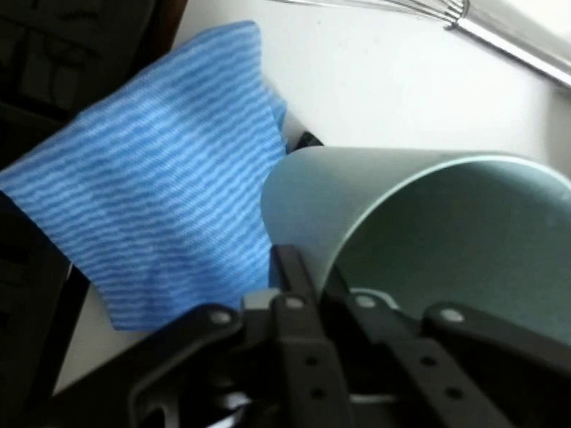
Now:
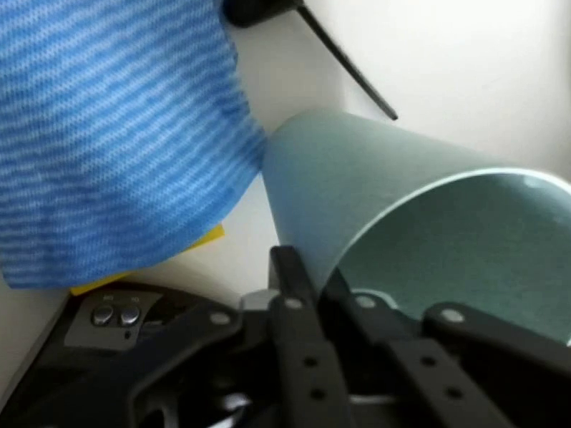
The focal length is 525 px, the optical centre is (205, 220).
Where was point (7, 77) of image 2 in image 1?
[139, 183]
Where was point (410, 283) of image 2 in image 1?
hidden
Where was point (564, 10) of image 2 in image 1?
[539, 108]
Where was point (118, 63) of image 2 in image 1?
[210, 167]
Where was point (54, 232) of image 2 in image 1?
[156, 288]
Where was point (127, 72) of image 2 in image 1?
[216, 173]
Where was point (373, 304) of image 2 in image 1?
on the gripper
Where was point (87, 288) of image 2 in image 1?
hidden
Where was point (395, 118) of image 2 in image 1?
hidden
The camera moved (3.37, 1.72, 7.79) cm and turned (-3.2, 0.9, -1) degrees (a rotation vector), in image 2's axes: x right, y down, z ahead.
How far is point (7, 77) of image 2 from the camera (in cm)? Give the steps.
Match in image 1: (139, 183)
Lens distortion: small
With the camera's turn undone = (139, 183) rotated by (3.2, -0.9, 1) degrees = (131, 152)
Disparity in x = 131 - 7 = 124 px
Pixels from centre = 131 - 205 = -74 px
Depth = (focal length · move right - pixels from centre · move ahead) / disparity = (525 · 3.37 - (-74) · 7.79) / 124 = (1769.25 - (-576.46)) / 124 = 2345.71 / 124 = 18.9 cm
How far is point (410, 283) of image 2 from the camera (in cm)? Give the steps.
Match in image 1: hidden, so can't triangulate
Depth ≈ 21.4 cm
